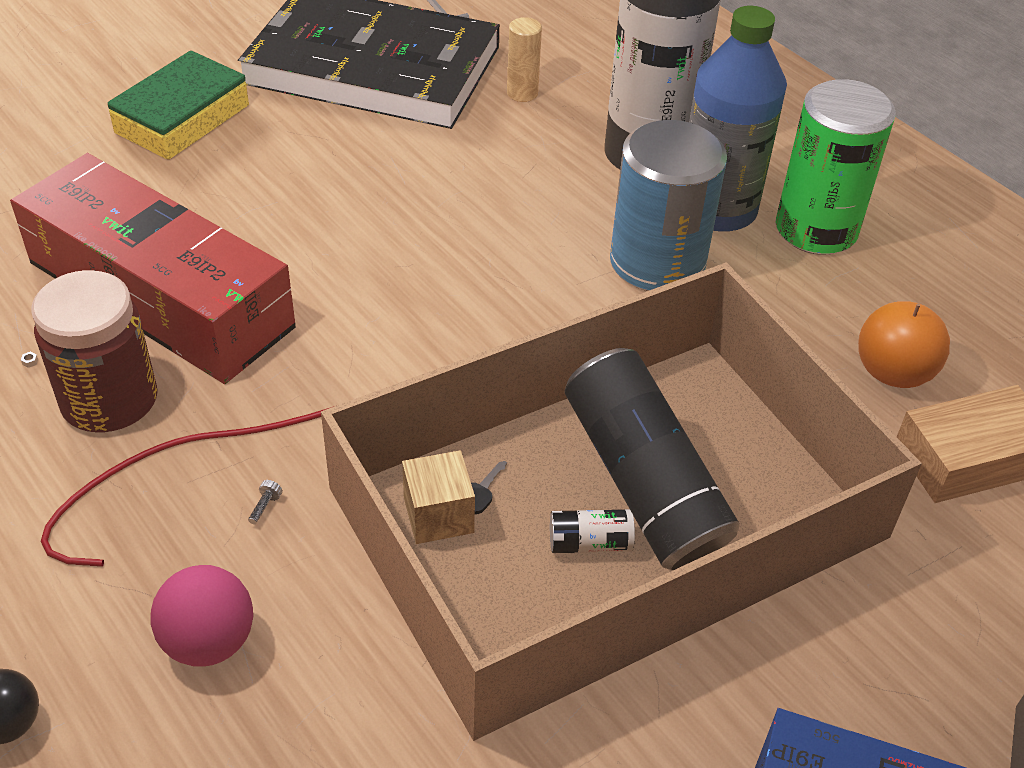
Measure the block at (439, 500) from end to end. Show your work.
Physical size: about 5.1 cm
Opposite edges: (431, 456), (447, 537)
Apparent size = sqrt((447 - 431)^2 + (537 - 456)^2) = 83 px
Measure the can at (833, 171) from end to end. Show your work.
Physical size: about 13.3 cm
Opposite edges: (813, 253), (856, 81)
Apparent size = sqrt((856 - 813)^2 + (253 - 81)^2) = 177 px
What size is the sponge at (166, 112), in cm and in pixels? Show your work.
Physical size: about 10.8 cm
Opposite edges: (126, 138), (234, 70)
Apparent size = sqrt((234 - 126)^2 + (138 - 70)^2) = 128 px
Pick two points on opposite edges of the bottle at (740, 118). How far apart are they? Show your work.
Physical size: about 6.5 cm
Opposite edges: (691, 109), (777, 126)
Apparent size = sqrt((777 - 691)^2 + (126 - 109)^2) = 88 px
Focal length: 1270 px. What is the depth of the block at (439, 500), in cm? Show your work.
Distance from the camera = focal length * physical size / apparent size = 1270 * 5.1 / 83 = 78.0 cm
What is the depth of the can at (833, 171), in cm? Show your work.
Distance from the camera = focal length * physical size / apparent size = 1270 * 13.3 / 177 = 95.4 cm
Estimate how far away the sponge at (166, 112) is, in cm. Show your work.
Distance from the camera = focal length * physical size / apparent size = 1270 * 10.8 / 128 = 107.2 cm
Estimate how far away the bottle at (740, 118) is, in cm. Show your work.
Distance from the camera = focal length * physical size / apparent size = 1270 * 6.5 / 88 = 93.8 cm
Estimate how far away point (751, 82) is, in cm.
91.8
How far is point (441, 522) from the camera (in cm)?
77.7
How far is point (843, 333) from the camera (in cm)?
93.6
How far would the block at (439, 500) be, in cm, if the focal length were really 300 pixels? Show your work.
Distance from the camera = focal length * physical size / apparent size = 300 * 5.1 / 83 = 18.4 cm
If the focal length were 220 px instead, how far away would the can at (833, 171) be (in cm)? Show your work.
Distance from the camera = focal length * physical size / apparent size = 220 * 13.3 / 177 = 16.5 cm
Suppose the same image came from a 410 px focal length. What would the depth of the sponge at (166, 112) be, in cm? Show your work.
Distance from the camera = focal length * physical size / apparent size = 410 * 10.8 / 128 = 34.6 cm
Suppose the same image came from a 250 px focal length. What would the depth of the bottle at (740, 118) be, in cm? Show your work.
Distance from the camera = focal length * physical size / apparent size = 250 * 6.5 / 88 = 18.5 cm
